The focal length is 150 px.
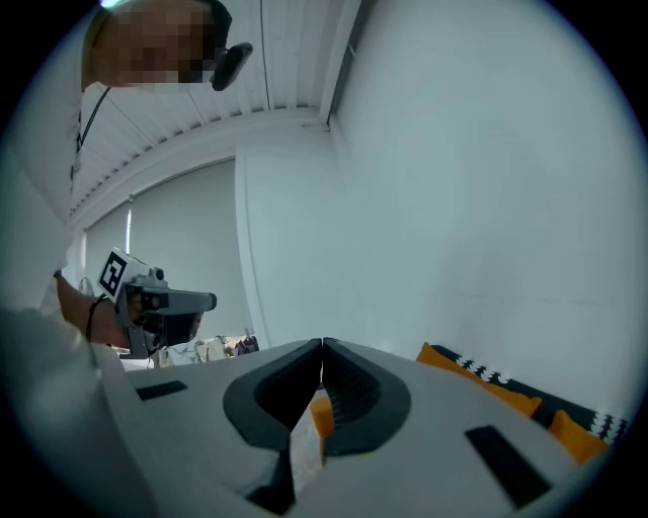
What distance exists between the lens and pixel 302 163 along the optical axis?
127.9 centimetres

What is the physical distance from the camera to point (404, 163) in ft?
2.24

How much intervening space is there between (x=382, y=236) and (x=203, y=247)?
5.026ft

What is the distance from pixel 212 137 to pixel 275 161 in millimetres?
755

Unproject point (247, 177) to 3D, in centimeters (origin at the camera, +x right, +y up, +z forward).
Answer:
(-68.4, 71.9, 117.5)

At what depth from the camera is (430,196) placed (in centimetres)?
58.5

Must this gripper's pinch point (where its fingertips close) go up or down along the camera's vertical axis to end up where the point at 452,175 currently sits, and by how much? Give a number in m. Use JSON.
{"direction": "up", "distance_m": 0.378}

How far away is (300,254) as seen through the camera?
120.1cm

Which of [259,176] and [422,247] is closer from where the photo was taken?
[422,247]

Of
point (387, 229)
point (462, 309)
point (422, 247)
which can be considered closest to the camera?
point (462, 309)

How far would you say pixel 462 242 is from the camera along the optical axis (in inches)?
18.78

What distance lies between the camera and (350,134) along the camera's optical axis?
3.729ft

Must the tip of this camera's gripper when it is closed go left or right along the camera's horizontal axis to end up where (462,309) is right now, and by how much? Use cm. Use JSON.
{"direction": "right", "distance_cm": 57.8}

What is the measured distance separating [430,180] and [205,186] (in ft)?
6.05

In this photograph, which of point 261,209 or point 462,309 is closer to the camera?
point 462,309

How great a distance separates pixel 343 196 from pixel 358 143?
47.5 centimetres

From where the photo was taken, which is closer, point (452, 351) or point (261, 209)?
point (452, 351)

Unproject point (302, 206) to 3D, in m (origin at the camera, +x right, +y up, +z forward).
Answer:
(-0.193, 0.438, 1.241)

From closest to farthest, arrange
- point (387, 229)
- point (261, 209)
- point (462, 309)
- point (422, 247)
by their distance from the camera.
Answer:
point (462, 309) < point (422, 247) < point (387, 229) < point (261, 209)

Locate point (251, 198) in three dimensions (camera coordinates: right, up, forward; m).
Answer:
(-0.618, 0.507, 1.168)

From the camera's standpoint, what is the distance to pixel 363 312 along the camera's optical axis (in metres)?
1.26

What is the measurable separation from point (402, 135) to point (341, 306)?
123.6cm

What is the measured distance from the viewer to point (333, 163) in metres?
1.34

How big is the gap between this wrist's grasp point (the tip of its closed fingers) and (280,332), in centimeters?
118.0

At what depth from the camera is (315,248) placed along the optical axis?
1.23 m

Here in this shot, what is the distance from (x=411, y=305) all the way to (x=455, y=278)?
1.158 feet

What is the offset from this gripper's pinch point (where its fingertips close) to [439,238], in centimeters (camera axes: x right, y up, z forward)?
(51.5, 14.5, 47.8)
